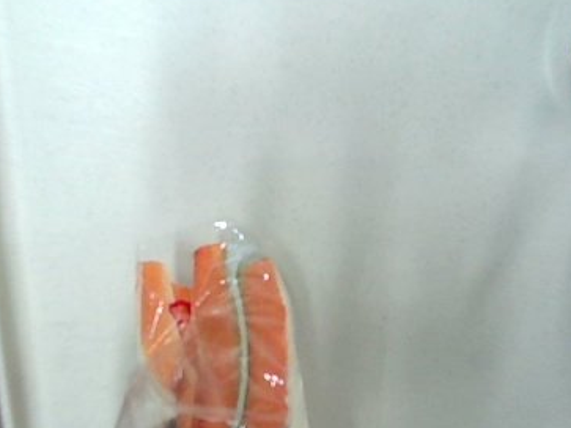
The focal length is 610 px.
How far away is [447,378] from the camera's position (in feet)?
0.73

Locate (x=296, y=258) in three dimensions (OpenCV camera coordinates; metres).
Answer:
(0.004, 0.016, 0.213)

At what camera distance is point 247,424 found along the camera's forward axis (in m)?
0.13

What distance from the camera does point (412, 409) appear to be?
0.739 feet

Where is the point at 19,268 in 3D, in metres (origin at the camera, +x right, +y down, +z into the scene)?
(-0.093, 0.019, 0.207)

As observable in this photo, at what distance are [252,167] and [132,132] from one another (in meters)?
0.04

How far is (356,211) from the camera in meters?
0.21

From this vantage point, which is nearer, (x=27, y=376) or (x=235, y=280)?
(x=235, y=280)

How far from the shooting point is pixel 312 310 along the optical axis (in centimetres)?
21.6

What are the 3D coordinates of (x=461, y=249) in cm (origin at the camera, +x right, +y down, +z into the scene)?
(6.2, 1.3, 21.6)

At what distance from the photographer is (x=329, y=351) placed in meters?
0.22

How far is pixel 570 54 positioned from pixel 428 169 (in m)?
0.06

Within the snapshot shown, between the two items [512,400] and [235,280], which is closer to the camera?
[235,280]

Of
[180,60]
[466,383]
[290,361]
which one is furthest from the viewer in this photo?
[466,383]

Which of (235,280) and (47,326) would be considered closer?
(235,280)

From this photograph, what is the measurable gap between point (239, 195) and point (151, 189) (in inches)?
1.18

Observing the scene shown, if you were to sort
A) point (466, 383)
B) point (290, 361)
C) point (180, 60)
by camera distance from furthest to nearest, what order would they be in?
point (466, 383) → point (180, 60) → point (290, 361)

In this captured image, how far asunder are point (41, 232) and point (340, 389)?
0.12 metres

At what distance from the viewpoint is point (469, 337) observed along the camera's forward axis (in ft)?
0.73

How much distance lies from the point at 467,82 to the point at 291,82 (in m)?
0.06

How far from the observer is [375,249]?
21.4 centimetres

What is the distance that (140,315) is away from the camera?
0.575 feet

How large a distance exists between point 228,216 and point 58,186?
0.06 meters
